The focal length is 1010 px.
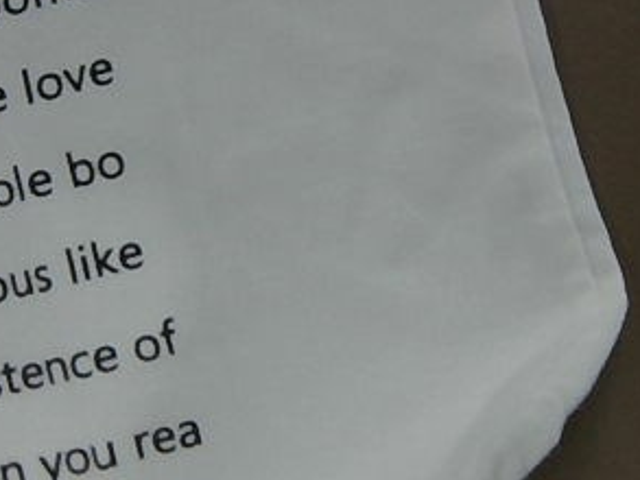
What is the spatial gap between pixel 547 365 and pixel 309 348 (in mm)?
56

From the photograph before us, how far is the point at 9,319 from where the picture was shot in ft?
0.835

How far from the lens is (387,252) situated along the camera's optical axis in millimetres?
238

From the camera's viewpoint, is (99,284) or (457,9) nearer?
(457,9)

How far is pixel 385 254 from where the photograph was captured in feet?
0.780

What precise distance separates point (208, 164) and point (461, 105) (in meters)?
0.062

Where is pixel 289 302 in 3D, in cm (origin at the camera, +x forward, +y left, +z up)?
(24.3, 0.7, -1.5)

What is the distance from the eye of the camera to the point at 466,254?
0.770ft

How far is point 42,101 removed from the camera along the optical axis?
24.8cm

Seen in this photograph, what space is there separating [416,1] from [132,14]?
68 mm

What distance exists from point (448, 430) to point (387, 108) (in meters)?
0.077

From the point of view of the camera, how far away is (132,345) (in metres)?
0.250

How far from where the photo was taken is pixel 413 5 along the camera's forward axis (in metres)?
0.231

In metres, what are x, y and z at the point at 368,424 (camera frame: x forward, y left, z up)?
(0.242, -0.011, -0.043)

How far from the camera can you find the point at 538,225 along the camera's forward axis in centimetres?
23.1

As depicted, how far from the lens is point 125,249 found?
24.8 centimetres

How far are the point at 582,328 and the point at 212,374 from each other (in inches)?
3.45

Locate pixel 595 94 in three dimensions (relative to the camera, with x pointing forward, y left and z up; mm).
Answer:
(227, -63, 33)

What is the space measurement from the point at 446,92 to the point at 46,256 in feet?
0.342
